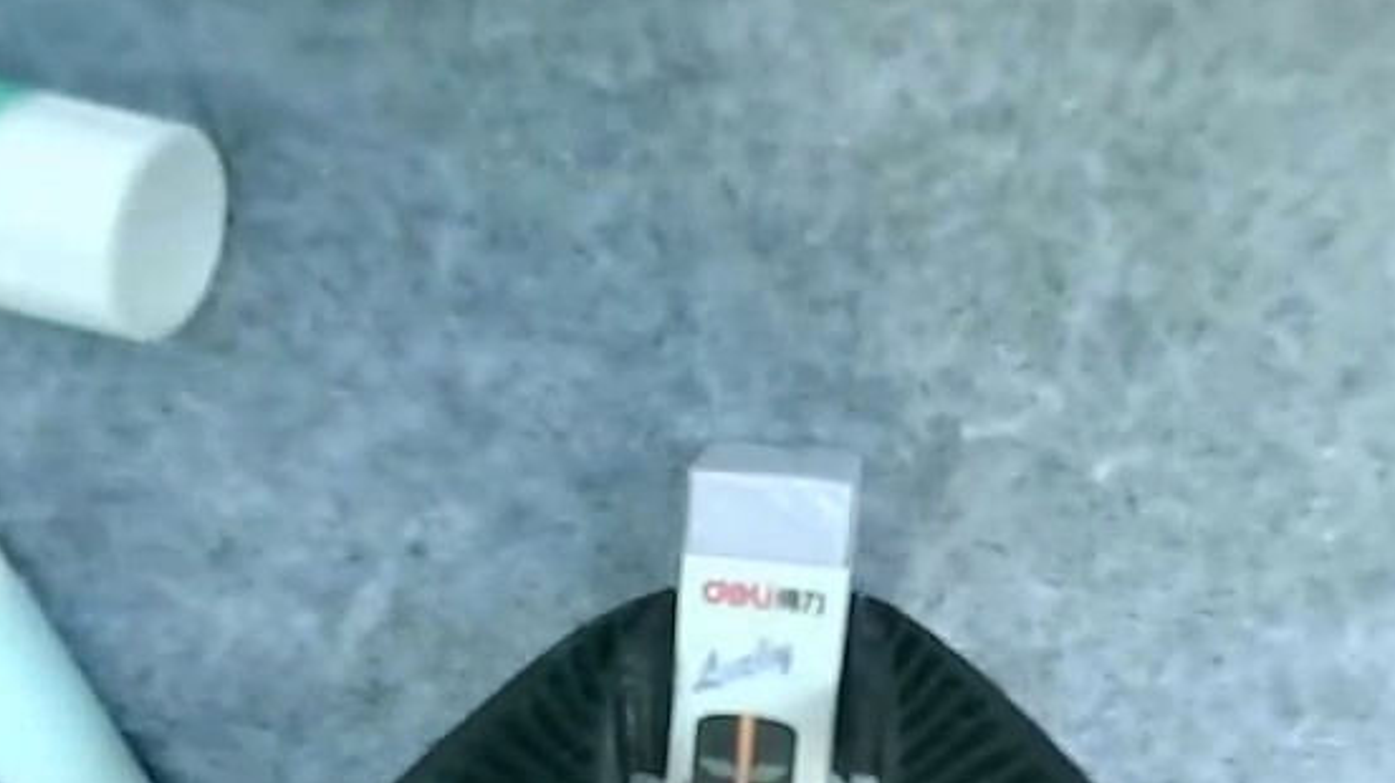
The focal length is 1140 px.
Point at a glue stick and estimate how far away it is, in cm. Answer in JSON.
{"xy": [94, 210], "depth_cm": 10.1}
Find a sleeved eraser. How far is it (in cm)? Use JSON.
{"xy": [766, 539], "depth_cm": 10.7}
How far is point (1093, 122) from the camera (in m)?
0.111
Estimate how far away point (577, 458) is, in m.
0.126
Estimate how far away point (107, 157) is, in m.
0.101
